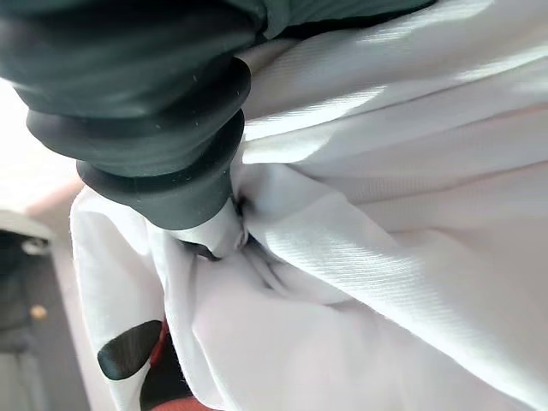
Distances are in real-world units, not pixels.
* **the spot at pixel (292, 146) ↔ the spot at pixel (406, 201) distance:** 4 cm
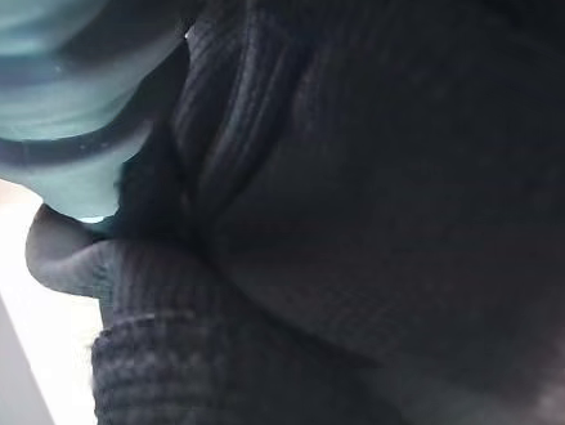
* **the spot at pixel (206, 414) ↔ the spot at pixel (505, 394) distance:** 5 cm
